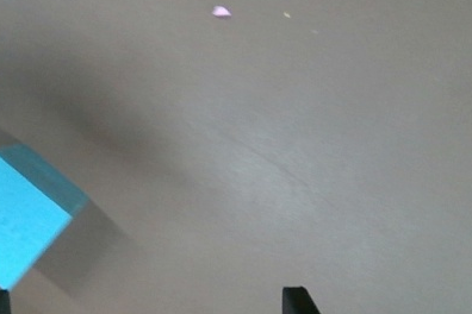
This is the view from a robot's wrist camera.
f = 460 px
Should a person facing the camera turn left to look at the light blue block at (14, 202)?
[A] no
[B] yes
A
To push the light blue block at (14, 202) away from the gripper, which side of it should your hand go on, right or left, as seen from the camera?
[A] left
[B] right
B
